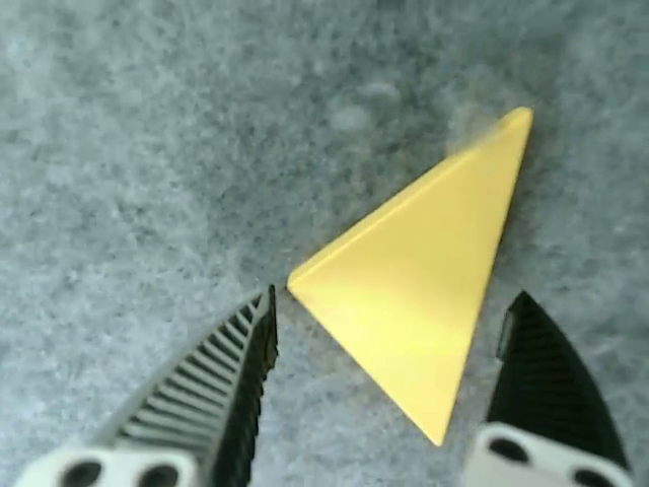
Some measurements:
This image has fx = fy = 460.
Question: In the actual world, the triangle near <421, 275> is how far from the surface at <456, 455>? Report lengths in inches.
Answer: roughly 3 inches

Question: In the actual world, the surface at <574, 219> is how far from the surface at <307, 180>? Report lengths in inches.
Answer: roughly 3 inches

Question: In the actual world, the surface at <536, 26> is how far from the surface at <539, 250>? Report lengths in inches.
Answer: roughly 2 inches

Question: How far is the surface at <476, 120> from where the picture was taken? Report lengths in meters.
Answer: roughly 0.11 meters

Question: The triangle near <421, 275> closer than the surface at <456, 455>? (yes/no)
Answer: yes

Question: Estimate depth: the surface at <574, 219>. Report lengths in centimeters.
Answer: roughly 11 centimeters

